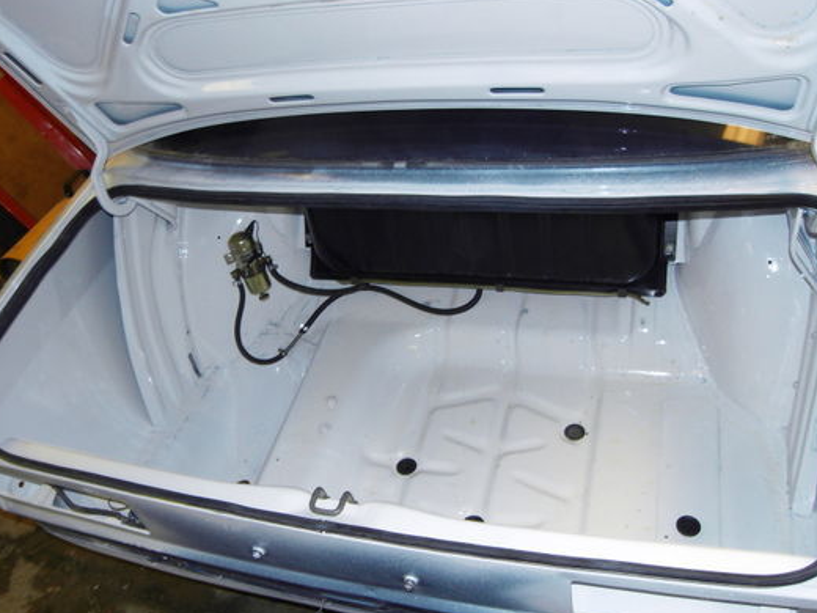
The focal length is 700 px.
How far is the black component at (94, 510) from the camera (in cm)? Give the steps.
Opposite edges: (54, 499), (143, 523)
Actual span: about 14.1 cm
Apparent span = sqrt((143 - 54)^2 + (523 - 499)^2) = 92 px
Depth = focal length * actual span / apparent span = 700 * 14.1 / 92 = 107.3 cm
